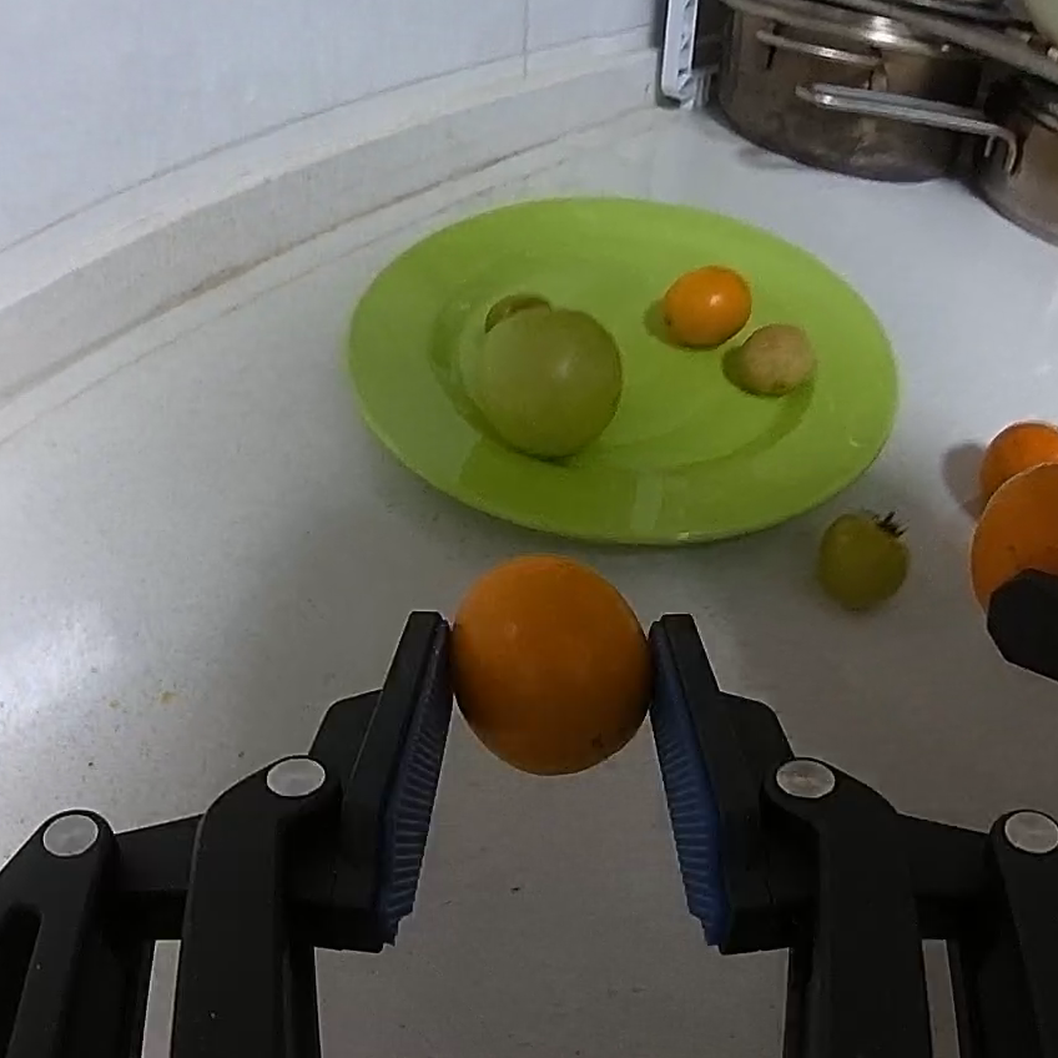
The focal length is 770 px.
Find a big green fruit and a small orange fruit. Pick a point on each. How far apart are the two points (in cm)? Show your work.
Big green fruit: at (549, 381), depth ≈ 23.9 cm
Small orange fruit: at (705, 306), depth ≈ 29.8 cm
Gap across the image ≈ 7.1 cm
Depth gap = 29.8 - 23.9 = 5.9 cm
Distance = sqrt(gap across the image^2 + depth gap^2) = sqrt(7.1^2 + 5.9^2) = 9.2 cm
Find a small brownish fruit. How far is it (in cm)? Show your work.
Pixel: (767, 356)
Opposite edges: (732, 384), (810, 340)
Size in the image = sqrt((810 - 732)^2 + (384 - 340)^2) = 90 px
True size ≈ 3.5 cm
Distance from the camera = focal length * true size / size in the image = 770 * 3.5 / 90 = 29.9 cm
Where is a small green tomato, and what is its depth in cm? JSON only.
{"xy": [861, 555], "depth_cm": 21.4}
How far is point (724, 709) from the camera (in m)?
0.092
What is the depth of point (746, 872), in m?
0.068
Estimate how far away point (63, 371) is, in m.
0.307
